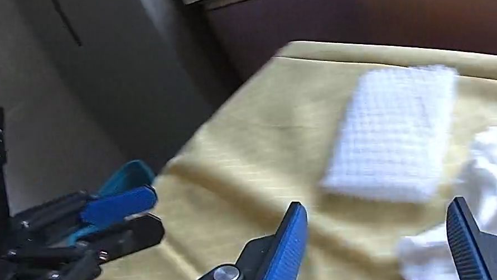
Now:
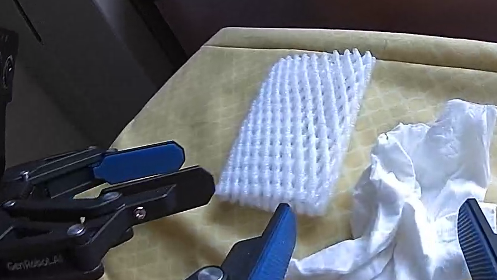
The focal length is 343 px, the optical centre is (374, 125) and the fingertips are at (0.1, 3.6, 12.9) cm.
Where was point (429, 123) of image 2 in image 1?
out of view
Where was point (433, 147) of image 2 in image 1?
out of view
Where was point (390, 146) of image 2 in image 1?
[487, 143]
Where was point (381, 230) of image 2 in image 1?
[487, 208]
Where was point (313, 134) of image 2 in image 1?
[414, 135]
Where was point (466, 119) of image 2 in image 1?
out of view
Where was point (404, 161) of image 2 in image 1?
out of view
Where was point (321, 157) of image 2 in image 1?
[424, 154]
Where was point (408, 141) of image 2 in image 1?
out of view
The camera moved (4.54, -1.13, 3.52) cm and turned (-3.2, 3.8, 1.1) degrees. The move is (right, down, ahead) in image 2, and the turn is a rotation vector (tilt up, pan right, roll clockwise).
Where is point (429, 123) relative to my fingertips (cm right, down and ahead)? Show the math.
In image 1: out of view, so can't triangulate
Depth by eye ≈ 19.4 cm
Right of the camera = (x - centre x) · depth / focal length = (429 - 374) · 19.4 / 343 = 3.1 cm
Down from the camera = (y - centre y) · depth / focal length = (123 - 125) · 19.4 / 343 = -0.1 cm
Offset = (right, down, depth) - fingertips = (3.1, -0.1, 19.4) - (0.1, 3.6, 12.9) = (3.0, -3.7, 6.5) cm
Would closing now pinch that exact spot? no
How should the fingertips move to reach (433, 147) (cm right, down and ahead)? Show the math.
In image 1: out of view, so can't triangulate
Depth by eye ≈ 16.2 cm
Right of the camera = (x - centre x) · depth / focal length = (433 - 374) · 16.2 / 343 = 2.8 cm
Down from the camera = (y - centre y) · depth / focal length = (147 - 125) · 16.2 / 343 = 1.0 cm
Offset = (right, down, depth) - fingertips = (2.8, 1.0, 16.2) - (0.1, 3.6, 12.9) = (2.7, -2.6, 3.3) cm
Would closing now pinch that exact spot? no
